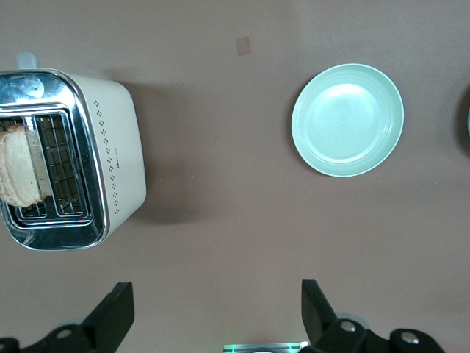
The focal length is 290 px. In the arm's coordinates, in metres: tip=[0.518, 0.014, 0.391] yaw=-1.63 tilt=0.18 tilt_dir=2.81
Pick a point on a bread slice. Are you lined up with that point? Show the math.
Bread slice: at (18, 167)
Going straight down, the gripper lands at: (241, 158)
Error right in the picture ≈ -0.268 m
Error up in the picture ≈ 0.033 m (as if seen from straight overhead; perspective puts the point's pixel below the landing spot)
Picture right, in the arm's axes = (cos(yaw), sin(yaw)) = (cos(-1.63), sin(-1.63)) = (-0.059, -0.998)
Picture up, in the arm's axes = (-sin(yaw), cos(yaw)) = (0.998, -0.059)
Move = error right × picture right + error up × picture up = -0.268 × (-0.059, -0.998) + 0.033 × (0.998, -0.059) = (0.049, 0.266) m
Target = tip + move = (0.518, 0.014) + (0.049, 0.266) = (0.567, 0.280) m
Length of the move = √(0.049² + 0.266²) = 0.270 m
Lined up (within 0.02 m)? 0.270 ≥ 0.02, so no
